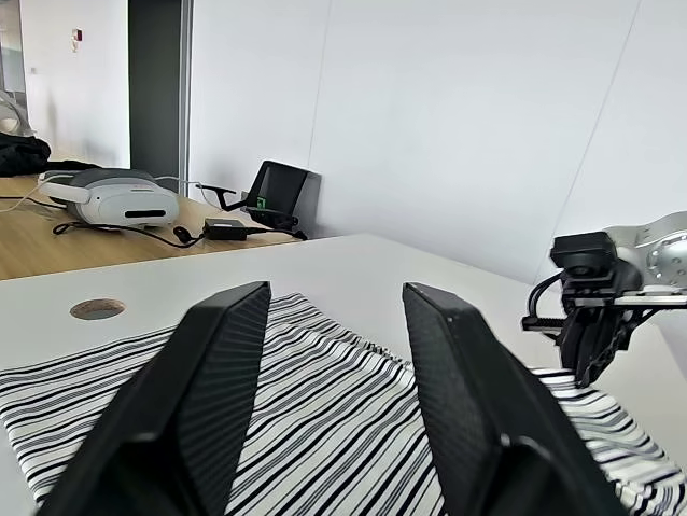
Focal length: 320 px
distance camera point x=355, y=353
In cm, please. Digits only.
36.6
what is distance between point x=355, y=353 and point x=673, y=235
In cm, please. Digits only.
32.0
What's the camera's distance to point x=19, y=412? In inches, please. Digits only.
8.5
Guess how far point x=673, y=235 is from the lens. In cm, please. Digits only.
28.7
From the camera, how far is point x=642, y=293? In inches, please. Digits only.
10.9
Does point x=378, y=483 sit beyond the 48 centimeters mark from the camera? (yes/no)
no
